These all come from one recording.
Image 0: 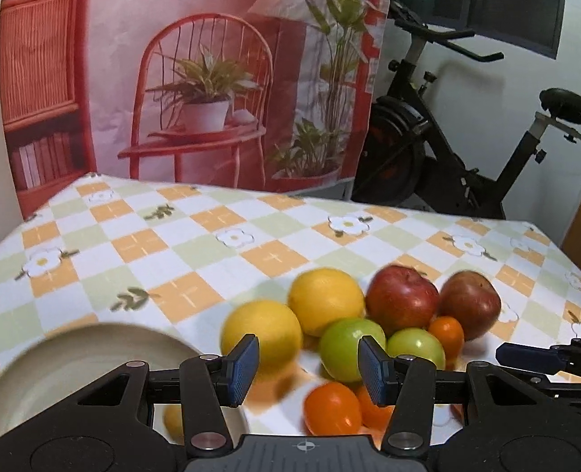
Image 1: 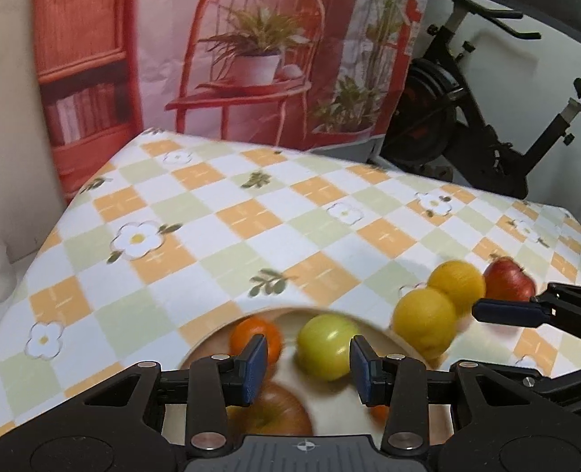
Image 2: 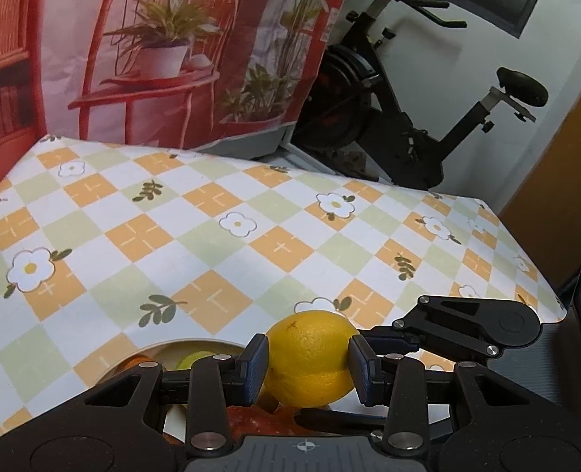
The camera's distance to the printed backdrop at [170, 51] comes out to 694 mm.
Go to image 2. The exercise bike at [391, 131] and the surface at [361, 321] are 1119 mm apart.
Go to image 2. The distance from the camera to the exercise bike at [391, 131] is 1263 mm.
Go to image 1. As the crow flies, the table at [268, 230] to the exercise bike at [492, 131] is 1028 mm.
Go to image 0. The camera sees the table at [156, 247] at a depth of 362 mm.
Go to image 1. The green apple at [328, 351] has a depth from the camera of 204 mm.
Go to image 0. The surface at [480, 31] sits 1201 mm from the camera.
